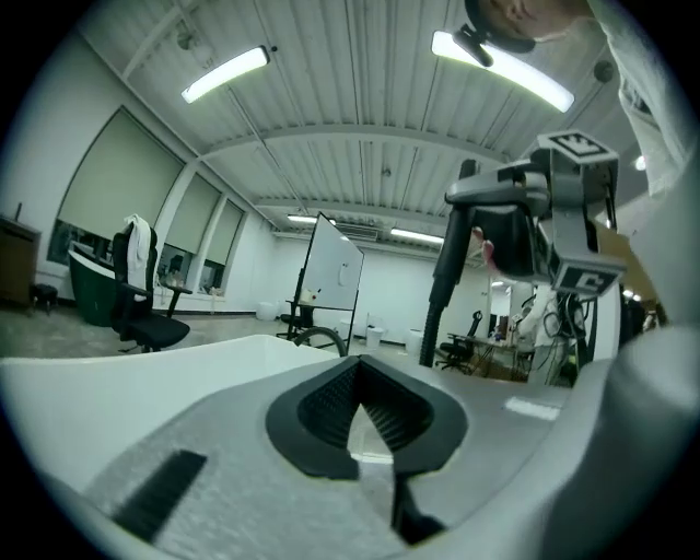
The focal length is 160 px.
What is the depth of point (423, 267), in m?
4.309
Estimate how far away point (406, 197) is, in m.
2.682
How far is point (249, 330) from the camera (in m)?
2.757
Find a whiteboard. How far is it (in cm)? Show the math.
Location: (334, 259)
Edge pixels: (325, 306), (340, 232)
Apparent size = √((340 − 325)² + (306 − 232)²) = 76 px
Real size ≈ 84.0 cm
Distance = focal length × real size ÷ apparent size = 160 × 84.0 ÷ 76 = 176.8 cm
